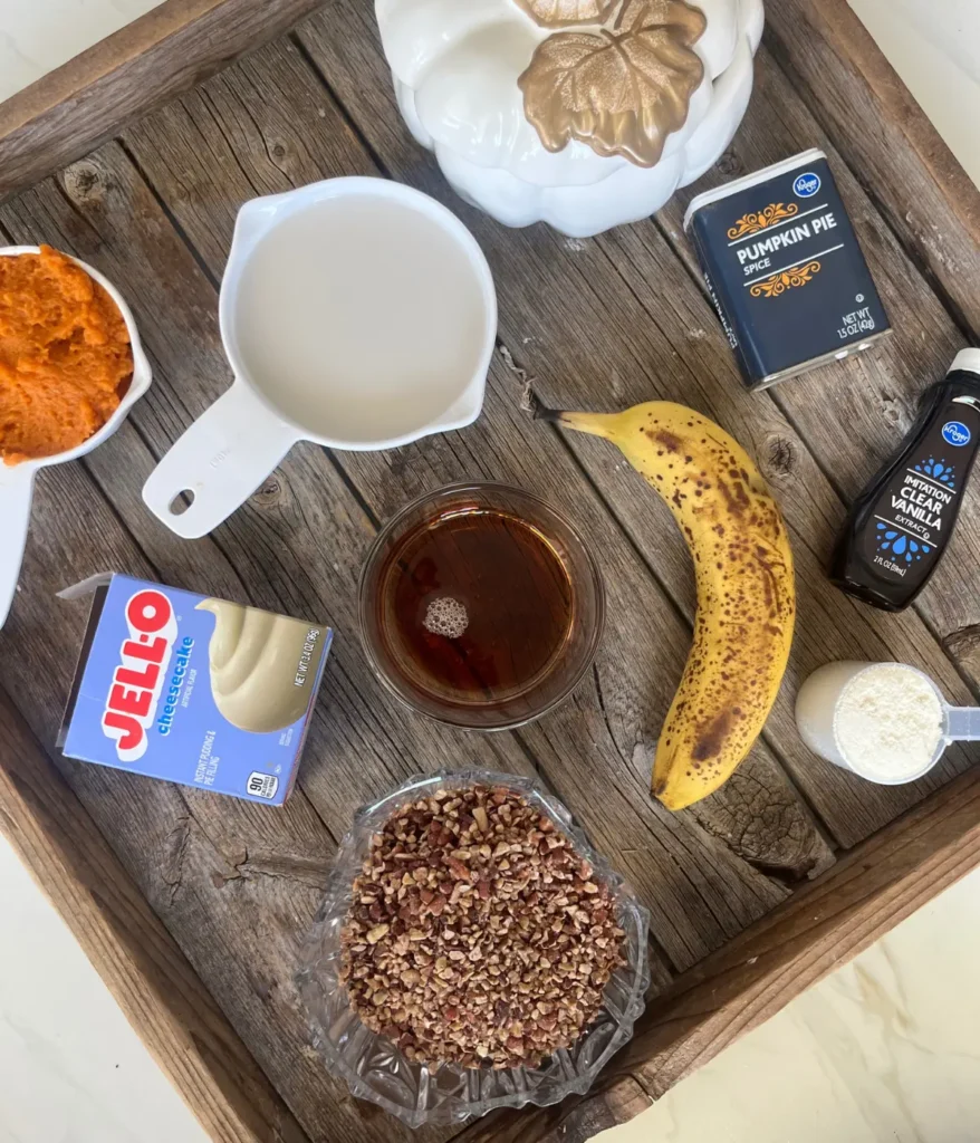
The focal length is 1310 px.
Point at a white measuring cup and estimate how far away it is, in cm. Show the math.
Position in the image: (325, 380)
Edges: (167, 524), (445, 208)
Size in the image = √((445 - 167)² + (524 - 208)²) = 421 px
Actual size ≈ 15.0 cm
Distance from the camera = focal length · actual size / size in the image = 1310 · 15.0 / 421 = 46.7 cm
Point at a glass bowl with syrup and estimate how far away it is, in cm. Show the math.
Position in the image: (481, 607)
Edges: (418, 500), (544, 712)
Size in the image = √((544 - 418)² + (712 - 500)²) = 247 px
Actual size ≈ 9.5 cm
Distance from the camera = focal length · actual size / size in the image = 1310 · 9.5 / 247 = 50.4 cm
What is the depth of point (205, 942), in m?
0.506
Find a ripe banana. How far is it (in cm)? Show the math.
Position in the image: (722, 586)
Edges: (682, 405), (730, 775)
Size in the image = √((730 - 682)² + (775 - 405)²) = 373 px
Actual size ≈ 13.8 cm
Distance from the camera = focal length · actual size / size in the image = 1310 · 13.8 / 373 = 48.5 cm
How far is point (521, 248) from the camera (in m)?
0.507
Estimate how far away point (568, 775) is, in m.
0.512
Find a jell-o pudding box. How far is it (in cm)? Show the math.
Position in the image: (193, 689)
Edges: (79, 660), (308, 717)
Size in the image = √((308 - 79)² + (717 - 660)²) = 236 px
Actual size ≈ 8.5 cm
Distance from the camera = focal length · actual size / size in the image = 1310 · 8.5 / 236 = 47.2 cm
